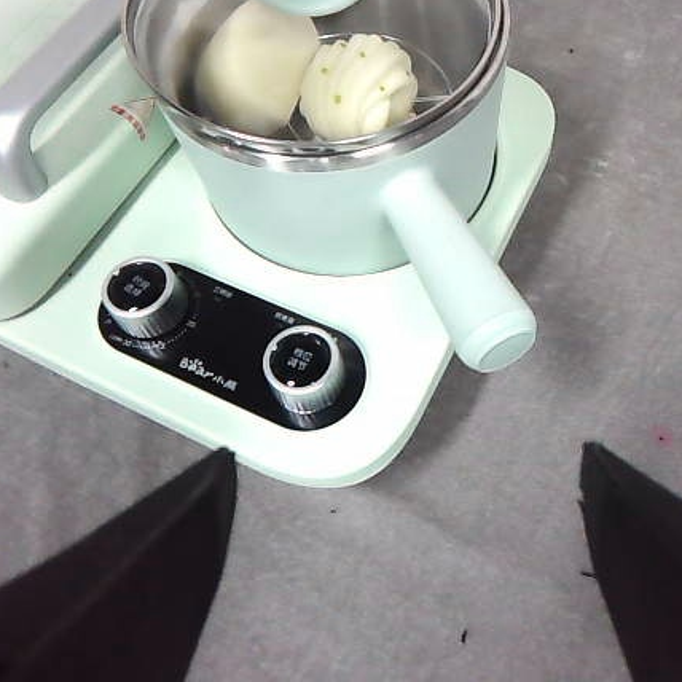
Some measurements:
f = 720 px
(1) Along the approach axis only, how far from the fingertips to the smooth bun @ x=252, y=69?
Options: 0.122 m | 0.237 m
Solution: 0.237 m
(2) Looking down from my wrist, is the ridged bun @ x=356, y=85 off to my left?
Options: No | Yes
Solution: Yes
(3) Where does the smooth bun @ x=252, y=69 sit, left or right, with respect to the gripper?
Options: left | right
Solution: left
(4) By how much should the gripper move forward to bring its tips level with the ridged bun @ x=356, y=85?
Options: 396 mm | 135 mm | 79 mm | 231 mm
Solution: 231 mm
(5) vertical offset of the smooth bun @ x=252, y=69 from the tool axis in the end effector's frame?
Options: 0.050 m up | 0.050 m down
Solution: 0.050 m up
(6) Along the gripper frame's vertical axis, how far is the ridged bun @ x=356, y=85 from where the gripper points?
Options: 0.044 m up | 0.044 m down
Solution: 0.044 m up
